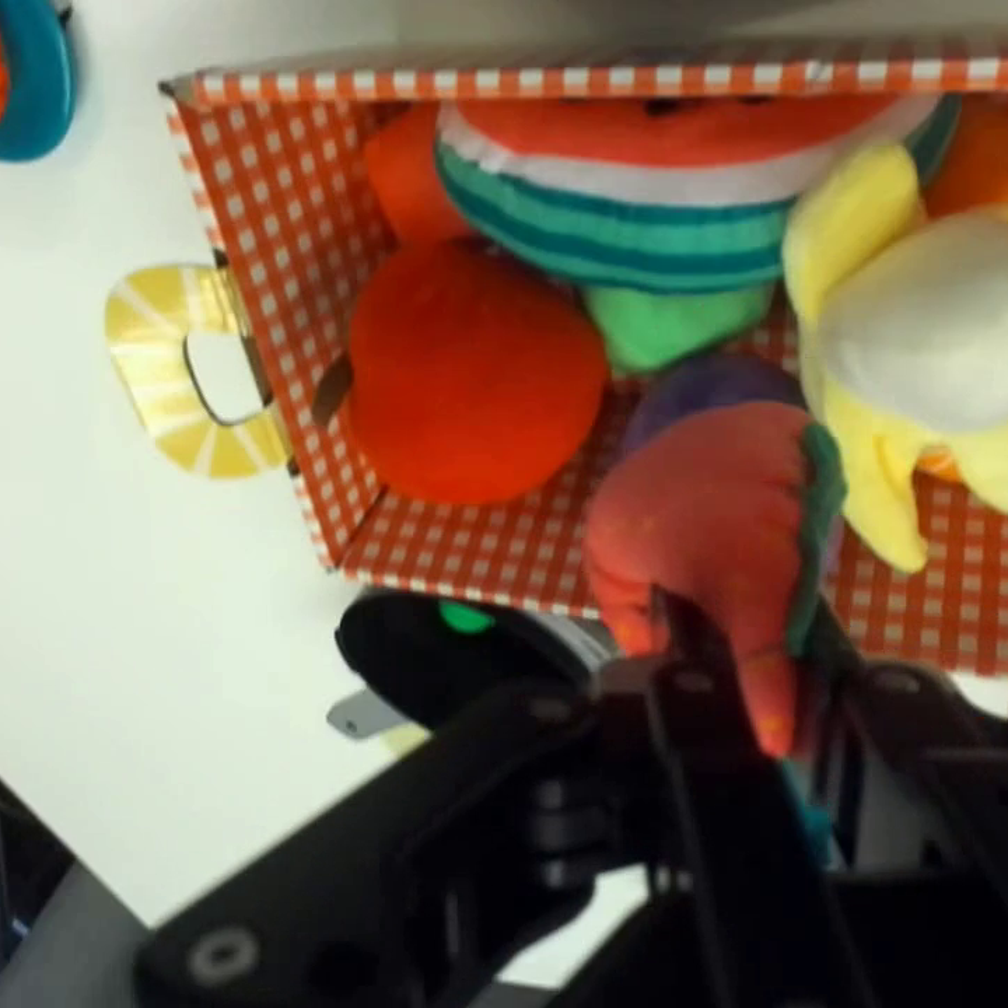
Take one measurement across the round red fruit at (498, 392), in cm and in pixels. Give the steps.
Actual size ≈ 7.5 cm
Endpoints: (349, 341), (592, 425)
Size in the image = √((592 − 349)² + (425 − 341)²) = 257 px
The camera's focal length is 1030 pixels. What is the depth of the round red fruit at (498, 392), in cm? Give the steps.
Depth = focal length × actual size / size in the image = 1030 × 7.5 / 257 = 30.1 cm
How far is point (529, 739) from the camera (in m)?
0.113
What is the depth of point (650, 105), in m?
0.256
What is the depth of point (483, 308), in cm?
29.3
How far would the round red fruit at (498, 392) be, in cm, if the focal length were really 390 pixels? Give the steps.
Depth = focal length × actual size / size in the image = 390 × 7.5 / 257 = 11.4 cm
